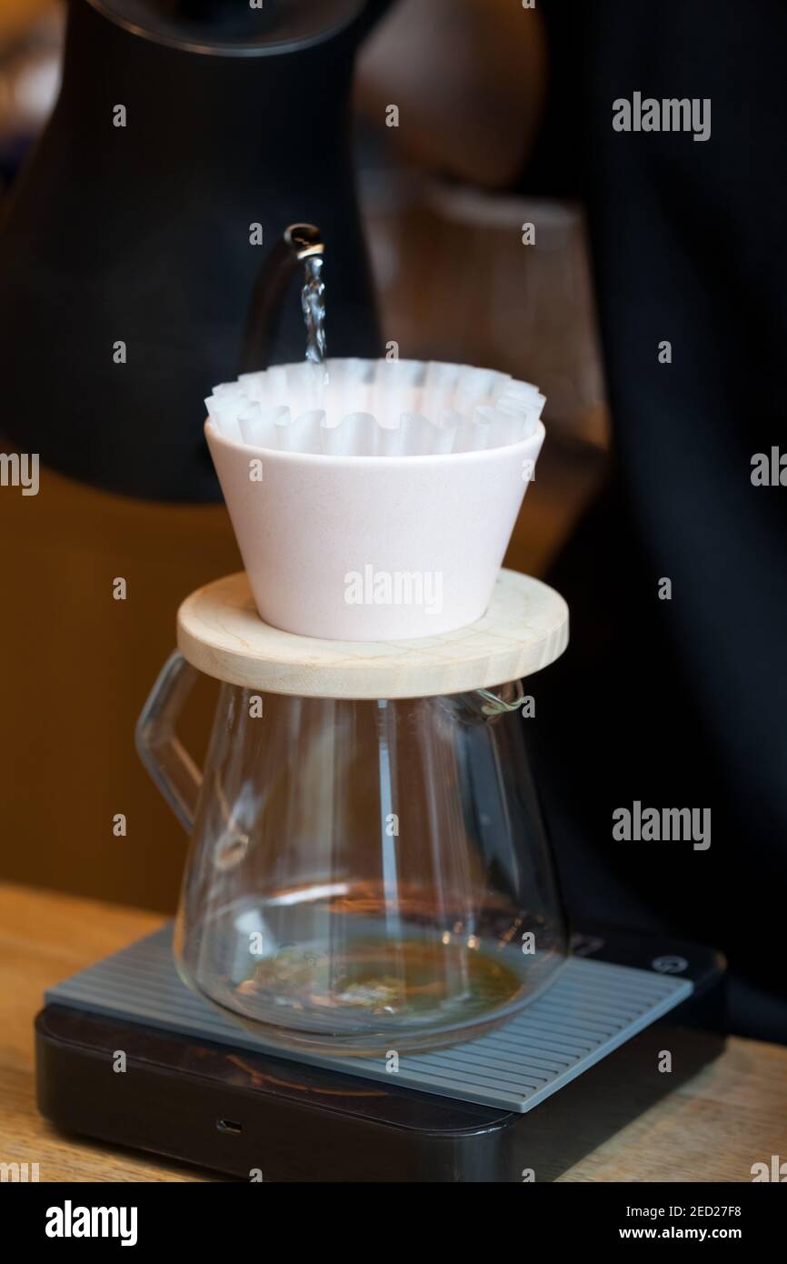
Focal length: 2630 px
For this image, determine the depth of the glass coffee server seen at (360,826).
Approx. 0.731 m.
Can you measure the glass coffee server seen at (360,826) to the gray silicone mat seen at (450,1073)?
Approx. 0.073 m.
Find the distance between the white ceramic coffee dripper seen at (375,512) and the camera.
Approx. 0.671 m.
